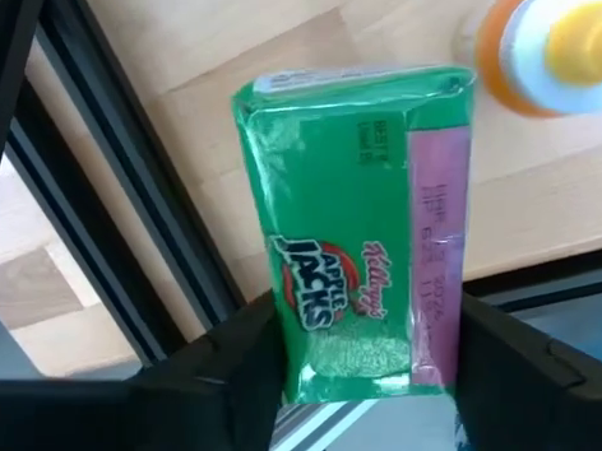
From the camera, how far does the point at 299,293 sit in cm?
8.1

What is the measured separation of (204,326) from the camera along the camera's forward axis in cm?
23.6

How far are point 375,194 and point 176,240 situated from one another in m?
0.166

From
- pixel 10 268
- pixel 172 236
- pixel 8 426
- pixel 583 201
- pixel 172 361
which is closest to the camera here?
pixel 8 426

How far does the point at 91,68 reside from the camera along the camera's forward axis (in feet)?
0.632

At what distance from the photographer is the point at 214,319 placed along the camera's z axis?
23.2cm

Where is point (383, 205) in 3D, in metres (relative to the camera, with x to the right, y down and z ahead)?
(0.015, -0.003, 0.073)

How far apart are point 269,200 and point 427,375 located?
1.90 inches

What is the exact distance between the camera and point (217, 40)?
190mm

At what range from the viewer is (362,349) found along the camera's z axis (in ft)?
0.272

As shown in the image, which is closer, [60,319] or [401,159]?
[401,159]

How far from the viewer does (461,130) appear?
6.7 cm

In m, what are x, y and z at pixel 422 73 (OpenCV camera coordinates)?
(0.020, -0.025, 0.067)

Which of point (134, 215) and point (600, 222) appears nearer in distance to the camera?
point (600, 222)

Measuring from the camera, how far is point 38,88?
0.220 metres

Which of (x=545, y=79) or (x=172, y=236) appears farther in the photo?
(x=172, y=236)

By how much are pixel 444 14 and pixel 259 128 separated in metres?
0.133

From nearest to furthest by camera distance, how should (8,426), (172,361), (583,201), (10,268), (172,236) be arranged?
(8,426), (172,361), (583,201), (172,236), (10,268)

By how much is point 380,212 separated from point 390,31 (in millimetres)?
128

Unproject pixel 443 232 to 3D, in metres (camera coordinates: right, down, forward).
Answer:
(0.026, 0.001, 0.073)

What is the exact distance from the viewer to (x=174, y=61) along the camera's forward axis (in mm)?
199

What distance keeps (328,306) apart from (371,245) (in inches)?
0.60

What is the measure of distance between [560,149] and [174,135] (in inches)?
7.18
